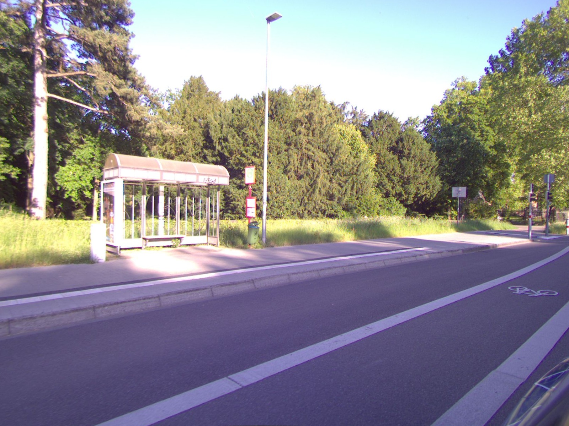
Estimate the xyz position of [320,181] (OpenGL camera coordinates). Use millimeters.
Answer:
(4033, 3440, -40304)

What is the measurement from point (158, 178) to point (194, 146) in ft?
114

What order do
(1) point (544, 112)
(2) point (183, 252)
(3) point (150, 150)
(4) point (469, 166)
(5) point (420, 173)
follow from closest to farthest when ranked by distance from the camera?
(2) point (183, 252)
(3) point (150, 150)
(1) point (544, 112)
(5) point (420, 173)
(4) point (469, 166)

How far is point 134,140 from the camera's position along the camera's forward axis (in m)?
30.6

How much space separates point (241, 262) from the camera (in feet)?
30.2

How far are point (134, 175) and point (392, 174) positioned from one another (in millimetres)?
42396

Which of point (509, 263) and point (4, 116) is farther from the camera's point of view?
point (4, 116)

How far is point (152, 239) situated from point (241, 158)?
87.3 feet

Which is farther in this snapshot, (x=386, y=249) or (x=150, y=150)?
(x=150, y=150)

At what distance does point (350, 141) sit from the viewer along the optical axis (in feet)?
157

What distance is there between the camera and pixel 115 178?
11.0 meters

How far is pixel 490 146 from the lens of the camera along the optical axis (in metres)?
70.2

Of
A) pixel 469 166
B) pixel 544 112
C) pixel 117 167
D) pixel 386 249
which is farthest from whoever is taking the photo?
pixel 469 166

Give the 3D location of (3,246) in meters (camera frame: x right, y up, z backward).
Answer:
(-7.29, -0.83, -8.74)

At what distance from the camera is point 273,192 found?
119 ft

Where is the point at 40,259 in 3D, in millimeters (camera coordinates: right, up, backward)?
(-5975, -1094, -8304)

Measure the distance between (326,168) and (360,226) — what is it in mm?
22182

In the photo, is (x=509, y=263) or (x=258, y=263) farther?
(x=509, y=263)

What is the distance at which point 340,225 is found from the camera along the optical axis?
19304mm

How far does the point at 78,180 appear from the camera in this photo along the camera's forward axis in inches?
1237

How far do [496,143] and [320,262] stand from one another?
75.1m

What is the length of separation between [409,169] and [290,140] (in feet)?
55.6

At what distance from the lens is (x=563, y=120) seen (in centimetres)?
3975
